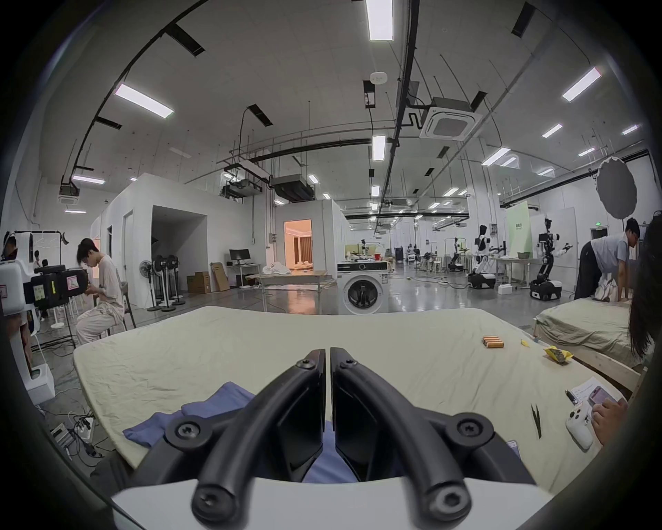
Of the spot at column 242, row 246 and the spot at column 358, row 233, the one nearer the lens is the spot at column 242, row 246.
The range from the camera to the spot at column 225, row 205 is 19 feet.
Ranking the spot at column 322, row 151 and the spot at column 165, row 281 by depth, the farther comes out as the spot at column 322, row 151.
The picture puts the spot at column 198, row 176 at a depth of 23 feet.
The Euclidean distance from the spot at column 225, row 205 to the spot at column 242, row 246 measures 5 feet.
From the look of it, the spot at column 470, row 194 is 19 feet from the camera.
